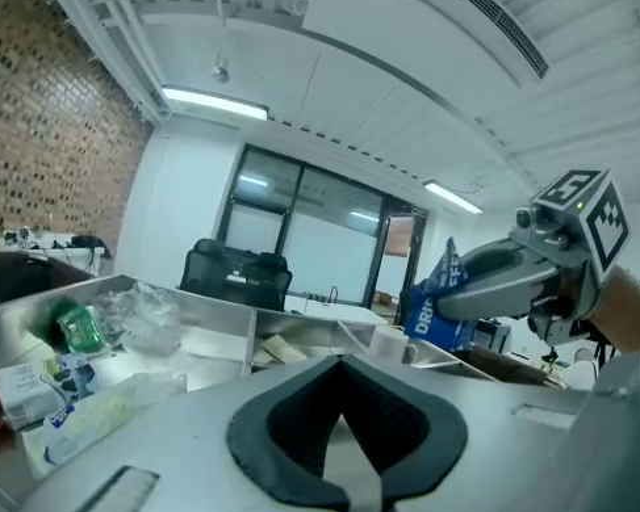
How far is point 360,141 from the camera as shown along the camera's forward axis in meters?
2.333

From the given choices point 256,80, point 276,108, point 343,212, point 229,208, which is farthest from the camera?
point 343,212

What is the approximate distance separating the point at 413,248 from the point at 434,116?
2492 millimetres

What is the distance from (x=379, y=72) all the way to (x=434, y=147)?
1213 millimetres

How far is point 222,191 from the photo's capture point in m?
2.352

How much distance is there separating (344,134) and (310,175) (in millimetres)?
848

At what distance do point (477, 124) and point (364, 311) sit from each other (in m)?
2.789

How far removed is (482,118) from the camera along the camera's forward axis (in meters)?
1.307

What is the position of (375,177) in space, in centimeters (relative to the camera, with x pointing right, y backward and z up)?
(85.4, -287.5, 121.9)

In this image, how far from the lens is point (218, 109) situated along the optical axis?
2096 mm

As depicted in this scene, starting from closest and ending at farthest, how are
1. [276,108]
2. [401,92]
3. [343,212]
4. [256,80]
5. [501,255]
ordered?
1. [501,255]
2. [401,92]
3. [256,80]
4. [276,108]
5. [343,212]

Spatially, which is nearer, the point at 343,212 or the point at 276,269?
the point at 276,269

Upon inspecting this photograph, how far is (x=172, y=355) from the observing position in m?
0.278

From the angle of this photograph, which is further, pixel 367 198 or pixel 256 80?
pixel 367 198

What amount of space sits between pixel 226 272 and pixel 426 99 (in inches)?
91.65

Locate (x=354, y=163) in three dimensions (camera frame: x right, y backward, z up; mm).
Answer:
(484, -2646, 1333)

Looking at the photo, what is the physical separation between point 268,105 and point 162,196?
1.776 meters

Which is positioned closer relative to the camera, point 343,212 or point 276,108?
point 276,108

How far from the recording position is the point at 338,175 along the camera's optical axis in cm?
303.5

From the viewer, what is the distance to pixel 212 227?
2350 mm

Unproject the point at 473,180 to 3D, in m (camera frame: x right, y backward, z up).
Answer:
(2.226, -2.302, 1.089)

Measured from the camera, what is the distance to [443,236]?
3325 millimetres

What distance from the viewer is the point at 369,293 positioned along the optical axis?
10.783 ft
